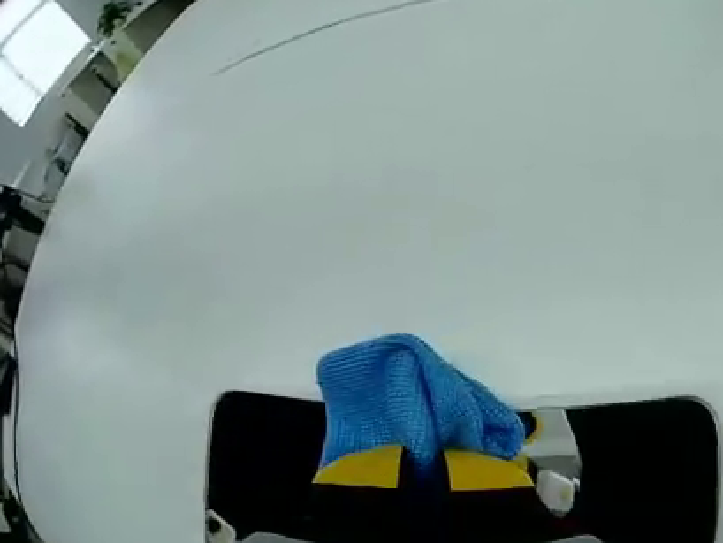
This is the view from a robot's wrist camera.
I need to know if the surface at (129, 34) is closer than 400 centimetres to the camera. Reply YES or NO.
YES
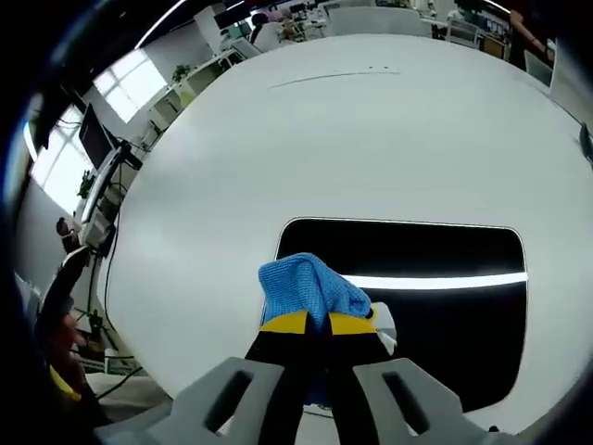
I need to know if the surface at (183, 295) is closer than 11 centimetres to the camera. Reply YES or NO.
NO
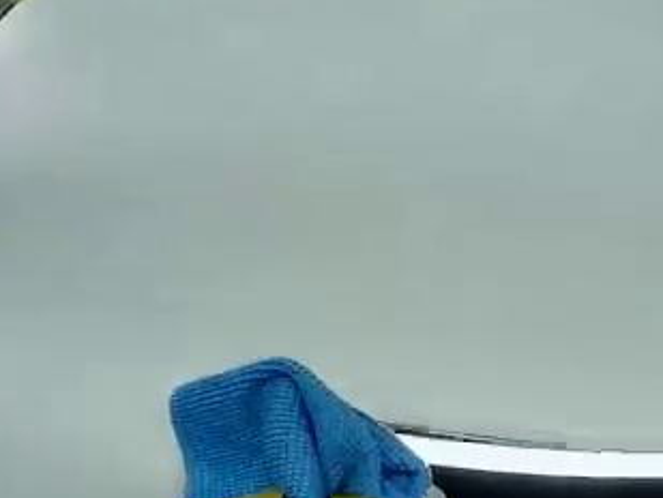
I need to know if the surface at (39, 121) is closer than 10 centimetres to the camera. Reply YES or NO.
NO
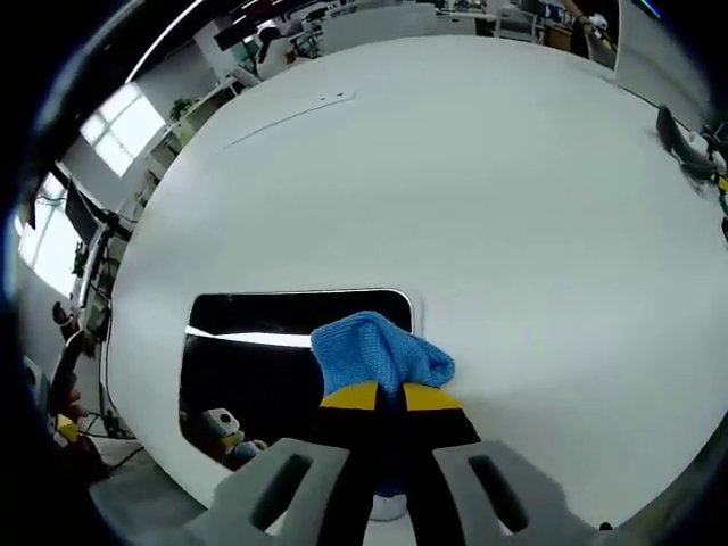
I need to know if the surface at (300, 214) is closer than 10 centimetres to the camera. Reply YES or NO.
NO
